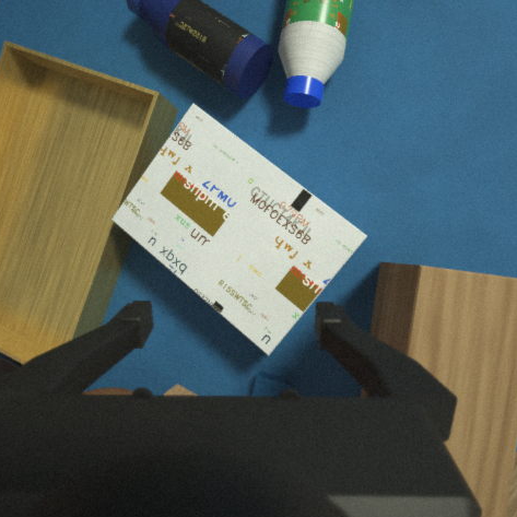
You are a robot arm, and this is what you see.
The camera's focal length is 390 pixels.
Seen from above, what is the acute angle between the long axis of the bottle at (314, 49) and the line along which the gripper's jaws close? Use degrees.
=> 80
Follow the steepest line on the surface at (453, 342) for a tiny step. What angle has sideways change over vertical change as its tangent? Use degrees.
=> 90
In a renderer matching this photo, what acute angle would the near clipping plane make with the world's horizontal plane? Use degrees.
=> 12
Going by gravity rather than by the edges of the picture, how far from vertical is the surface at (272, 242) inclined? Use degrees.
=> 90
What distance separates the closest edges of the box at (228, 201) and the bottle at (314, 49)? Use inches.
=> 1.9
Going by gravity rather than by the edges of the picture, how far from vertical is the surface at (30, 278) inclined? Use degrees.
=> 90
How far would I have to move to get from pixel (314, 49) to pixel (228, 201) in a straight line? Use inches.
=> 5.0
